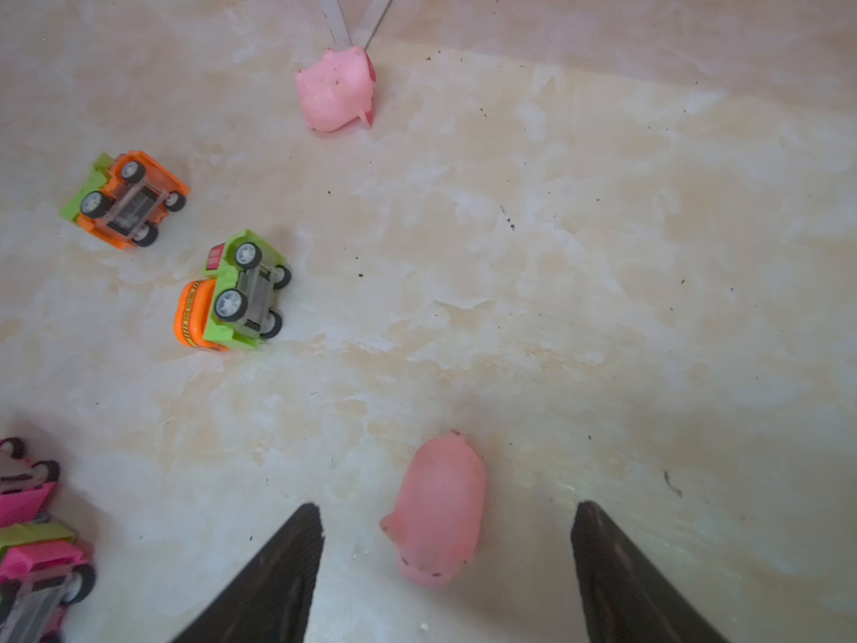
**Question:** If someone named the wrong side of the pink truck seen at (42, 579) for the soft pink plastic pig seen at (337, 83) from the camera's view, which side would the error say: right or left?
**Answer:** Left.

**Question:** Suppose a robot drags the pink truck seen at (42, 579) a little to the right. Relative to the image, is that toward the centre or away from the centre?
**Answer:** Toward the centre.

